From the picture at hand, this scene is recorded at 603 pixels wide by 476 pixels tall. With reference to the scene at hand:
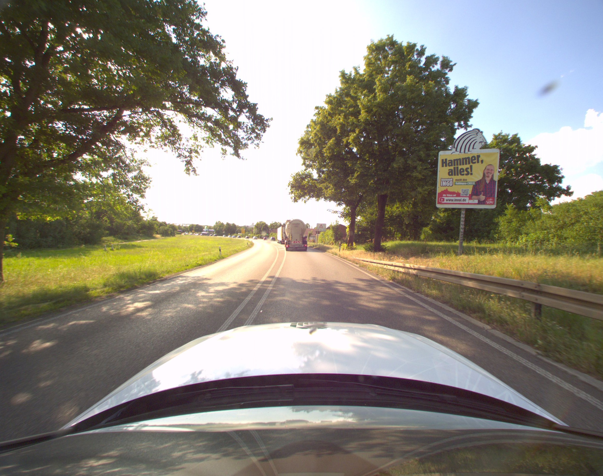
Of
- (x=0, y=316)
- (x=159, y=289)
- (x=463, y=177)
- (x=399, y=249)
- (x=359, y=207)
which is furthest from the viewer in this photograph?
(x=359, y=207)

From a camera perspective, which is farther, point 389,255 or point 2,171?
point 389,255

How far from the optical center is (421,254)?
469 inches

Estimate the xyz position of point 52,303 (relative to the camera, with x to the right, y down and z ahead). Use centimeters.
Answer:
(-636, 167, 567)

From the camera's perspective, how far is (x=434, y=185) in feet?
38.3

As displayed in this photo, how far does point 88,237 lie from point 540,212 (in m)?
69.9

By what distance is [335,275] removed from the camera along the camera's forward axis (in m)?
9.08

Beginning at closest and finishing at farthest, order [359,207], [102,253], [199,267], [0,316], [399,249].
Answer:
[0,316] → [199,267] → [399,249] → [359,207] → [102,253]

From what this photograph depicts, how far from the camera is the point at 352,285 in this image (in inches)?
282

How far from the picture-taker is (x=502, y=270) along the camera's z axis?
5971 mm

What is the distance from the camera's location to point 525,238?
19461 mm

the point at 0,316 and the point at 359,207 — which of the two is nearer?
the point at 0,316

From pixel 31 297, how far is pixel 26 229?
38.7 metres

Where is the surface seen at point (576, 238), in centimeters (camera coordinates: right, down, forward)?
(1954, 14, 1629)

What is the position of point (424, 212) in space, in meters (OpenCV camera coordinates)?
(8.52, -1.69, 16.19)

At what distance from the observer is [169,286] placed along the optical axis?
24.5 ft

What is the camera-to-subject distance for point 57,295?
6443mm

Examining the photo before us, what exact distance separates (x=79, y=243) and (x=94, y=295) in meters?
49.6

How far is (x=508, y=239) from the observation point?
22.1 m

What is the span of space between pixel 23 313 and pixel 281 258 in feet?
41.7

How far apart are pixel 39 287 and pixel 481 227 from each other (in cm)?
3644

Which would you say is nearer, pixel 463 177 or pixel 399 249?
pixel 463 177

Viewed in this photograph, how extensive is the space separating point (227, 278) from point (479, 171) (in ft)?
40.3
